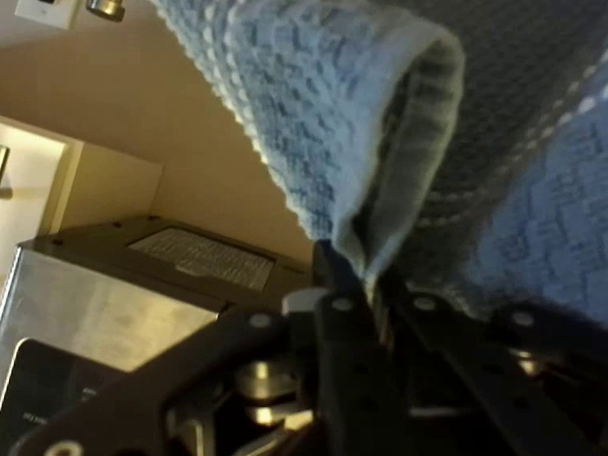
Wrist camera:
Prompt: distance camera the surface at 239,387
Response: Roughly 11.8 cm.

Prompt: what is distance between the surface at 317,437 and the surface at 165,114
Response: Roughly 73.5 cm.

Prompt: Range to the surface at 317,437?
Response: Roughly 9.1 cm.

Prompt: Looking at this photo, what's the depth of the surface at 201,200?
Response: Roughly 78.4 cm.

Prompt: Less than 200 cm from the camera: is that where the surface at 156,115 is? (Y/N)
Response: Y.

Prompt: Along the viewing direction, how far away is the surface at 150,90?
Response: Roughly 77.5 cm.

